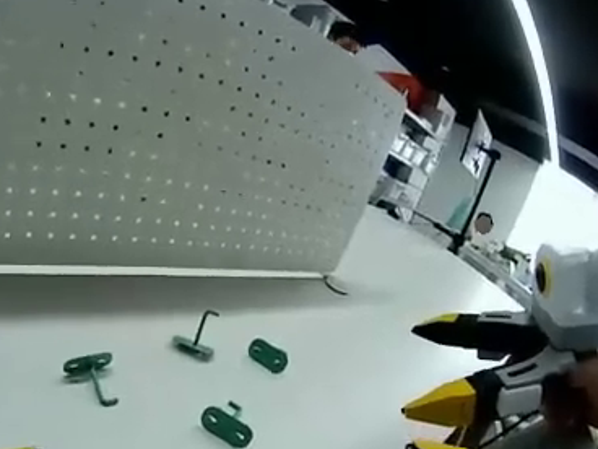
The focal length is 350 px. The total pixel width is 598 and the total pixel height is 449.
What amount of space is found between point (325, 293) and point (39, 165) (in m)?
0.476

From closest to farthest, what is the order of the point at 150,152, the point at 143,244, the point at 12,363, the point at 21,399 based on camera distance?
1. the point at 21,399
2. the point at 12,363
3. the point at 150,152
4. the point at 143,244

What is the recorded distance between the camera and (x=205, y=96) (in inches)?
14.29

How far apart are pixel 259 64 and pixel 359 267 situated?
55.5 cm

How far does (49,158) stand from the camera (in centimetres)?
27.8

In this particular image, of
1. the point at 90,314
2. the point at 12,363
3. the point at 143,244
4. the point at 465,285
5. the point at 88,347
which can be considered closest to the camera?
the point at 12,363

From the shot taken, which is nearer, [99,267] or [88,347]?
[88,347]

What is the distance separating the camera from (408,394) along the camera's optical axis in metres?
0.402

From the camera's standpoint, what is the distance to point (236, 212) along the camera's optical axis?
461 millimetres

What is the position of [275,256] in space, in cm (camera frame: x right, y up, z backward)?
(-3.8, -5.1, -54.8)

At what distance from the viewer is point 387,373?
43.1 cm

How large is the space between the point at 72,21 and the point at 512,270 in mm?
3605

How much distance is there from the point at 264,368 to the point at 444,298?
74.6 cm

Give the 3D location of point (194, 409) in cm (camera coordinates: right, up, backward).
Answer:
(-8.4, -15.3, -24.7)

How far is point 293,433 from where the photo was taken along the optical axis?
268 mm

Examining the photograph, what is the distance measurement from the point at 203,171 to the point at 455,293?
0.950 m

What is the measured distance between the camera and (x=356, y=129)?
535mm

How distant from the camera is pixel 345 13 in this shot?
3191mm

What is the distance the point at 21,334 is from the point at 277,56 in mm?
416

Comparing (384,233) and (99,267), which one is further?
(384,233)

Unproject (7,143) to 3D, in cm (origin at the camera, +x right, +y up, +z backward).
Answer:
(-27.2, 9.6, -24.1)

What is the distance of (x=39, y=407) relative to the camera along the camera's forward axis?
0.172m
